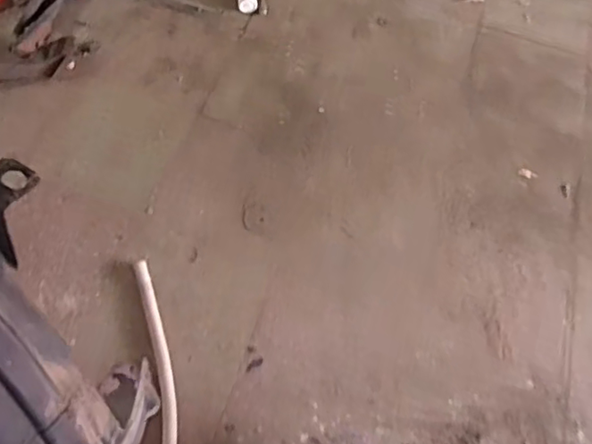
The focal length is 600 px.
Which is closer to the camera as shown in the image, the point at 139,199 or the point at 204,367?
the point at 204,367

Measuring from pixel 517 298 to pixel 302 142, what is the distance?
749 mm

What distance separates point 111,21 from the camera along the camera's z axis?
198.1 cm

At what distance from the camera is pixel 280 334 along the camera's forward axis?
1636 mm

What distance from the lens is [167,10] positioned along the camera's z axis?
80.25 inches

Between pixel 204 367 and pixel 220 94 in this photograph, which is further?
pixel 220 94

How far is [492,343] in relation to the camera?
1.69 metres

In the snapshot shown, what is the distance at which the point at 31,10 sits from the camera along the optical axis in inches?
73.99

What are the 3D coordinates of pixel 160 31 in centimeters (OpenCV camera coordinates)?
(-48.5, -67.8, 199.8)

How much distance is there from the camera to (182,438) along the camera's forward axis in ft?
4.94

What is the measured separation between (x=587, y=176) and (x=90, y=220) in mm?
1515

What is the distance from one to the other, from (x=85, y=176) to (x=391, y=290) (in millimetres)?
940

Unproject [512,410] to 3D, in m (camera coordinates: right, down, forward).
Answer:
(0.524, 0.442, 1.633)

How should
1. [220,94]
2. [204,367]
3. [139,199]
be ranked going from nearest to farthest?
[204,367] < [139,199] < [220,94]

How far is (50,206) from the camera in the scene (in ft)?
5.49

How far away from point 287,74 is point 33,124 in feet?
2.76

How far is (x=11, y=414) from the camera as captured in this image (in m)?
0.53

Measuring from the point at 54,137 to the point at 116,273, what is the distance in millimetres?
488

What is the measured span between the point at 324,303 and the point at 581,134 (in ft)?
3.42

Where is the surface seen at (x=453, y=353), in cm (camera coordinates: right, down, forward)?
(39.5, 31.8, 166.8)

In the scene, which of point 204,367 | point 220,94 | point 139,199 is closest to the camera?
point 204,367

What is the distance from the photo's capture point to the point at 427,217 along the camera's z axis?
1.83 metres
